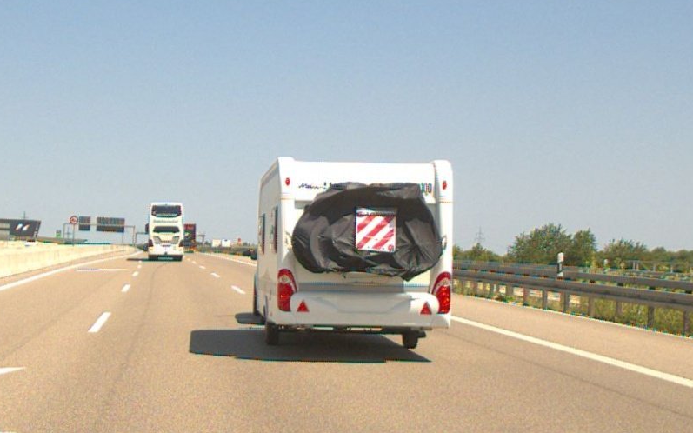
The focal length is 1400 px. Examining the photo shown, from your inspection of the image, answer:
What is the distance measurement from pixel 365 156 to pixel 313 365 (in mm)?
3293

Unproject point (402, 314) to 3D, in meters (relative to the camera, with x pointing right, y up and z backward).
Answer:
(0.66, -1.12, -16.98)

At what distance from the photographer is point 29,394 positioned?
13.4 m

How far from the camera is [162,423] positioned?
11.7 meters

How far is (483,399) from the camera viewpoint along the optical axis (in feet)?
45.7

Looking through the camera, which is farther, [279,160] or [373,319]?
[279,160]

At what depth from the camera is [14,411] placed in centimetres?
1213

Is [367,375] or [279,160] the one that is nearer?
[367,375]

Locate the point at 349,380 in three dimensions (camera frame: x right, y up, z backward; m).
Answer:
(0.02, -1.73, -15.57)

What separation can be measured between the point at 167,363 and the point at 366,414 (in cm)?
526

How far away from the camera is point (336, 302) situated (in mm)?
16947

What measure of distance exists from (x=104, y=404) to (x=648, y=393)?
5.78 meters

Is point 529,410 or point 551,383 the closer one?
point 529,410

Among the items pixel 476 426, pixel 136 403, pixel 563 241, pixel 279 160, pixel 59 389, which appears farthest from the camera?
pixel 563 241

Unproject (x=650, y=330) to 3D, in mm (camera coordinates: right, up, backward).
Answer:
(5486, -1971, -26066)

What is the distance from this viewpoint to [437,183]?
54.7ft

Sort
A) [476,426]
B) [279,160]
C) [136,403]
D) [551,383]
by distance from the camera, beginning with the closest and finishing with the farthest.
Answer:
[476,426] < [136,403] < [551,383] < [279,160]

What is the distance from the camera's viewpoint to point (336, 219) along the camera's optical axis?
16545 mm

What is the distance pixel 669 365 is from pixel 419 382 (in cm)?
444

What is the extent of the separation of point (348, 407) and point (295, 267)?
13.3 feet

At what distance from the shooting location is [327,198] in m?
16.6

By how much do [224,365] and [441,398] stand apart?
12.5 ft

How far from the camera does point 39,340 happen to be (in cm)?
2019
